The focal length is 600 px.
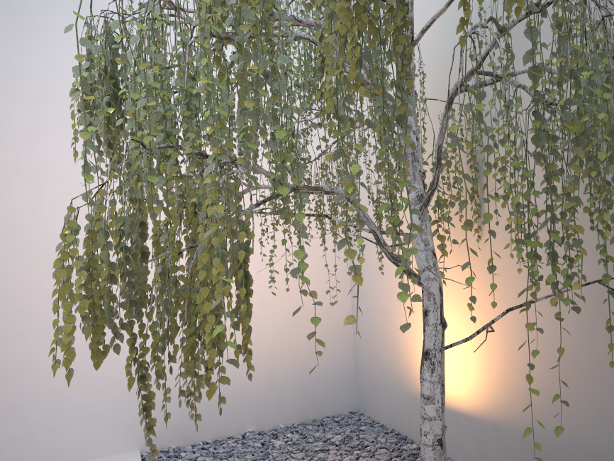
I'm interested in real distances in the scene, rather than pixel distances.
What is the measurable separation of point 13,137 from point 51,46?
0.61m

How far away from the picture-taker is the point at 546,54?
7.54 feet

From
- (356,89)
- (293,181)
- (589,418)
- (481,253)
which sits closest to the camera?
(356,89)

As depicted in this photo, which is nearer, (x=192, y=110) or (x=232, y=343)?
(x=232, y=343)

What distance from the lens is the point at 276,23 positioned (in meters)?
2.38

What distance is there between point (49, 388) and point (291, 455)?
1532 millimetres

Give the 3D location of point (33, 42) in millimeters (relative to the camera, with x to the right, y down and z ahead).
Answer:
(-1600, -1116, 4228)

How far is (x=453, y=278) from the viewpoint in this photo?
3.07m

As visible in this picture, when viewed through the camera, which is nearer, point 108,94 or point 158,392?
point 108,94

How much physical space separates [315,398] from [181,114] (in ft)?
9.15

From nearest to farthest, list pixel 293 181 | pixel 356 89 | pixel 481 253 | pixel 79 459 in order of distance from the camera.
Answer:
1. pixel 356 89
2. pixel 293 181
3. pixel 481 253
4. pixel 79 459

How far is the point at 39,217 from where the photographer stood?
163 inches

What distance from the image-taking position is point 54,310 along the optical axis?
1.50 meters

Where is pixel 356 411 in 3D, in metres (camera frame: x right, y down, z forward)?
(0.39, 1.37, 4.50)

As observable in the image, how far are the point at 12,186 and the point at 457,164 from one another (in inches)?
107

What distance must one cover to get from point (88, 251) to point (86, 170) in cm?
19

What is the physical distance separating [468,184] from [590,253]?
0.94m

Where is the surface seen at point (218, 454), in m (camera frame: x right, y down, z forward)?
(-0.51, 1.40, 3.90)

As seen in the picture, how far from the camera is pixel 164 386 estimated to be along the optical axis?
1720 millimetres

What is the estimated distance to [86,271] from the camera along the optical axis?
5.14ft

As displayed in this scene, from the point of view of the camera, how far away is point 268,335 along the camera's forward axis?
14.5ft

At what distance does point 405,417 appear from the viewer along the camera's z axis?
3.71m

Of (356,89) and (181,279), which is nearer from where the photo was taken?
(356,89)
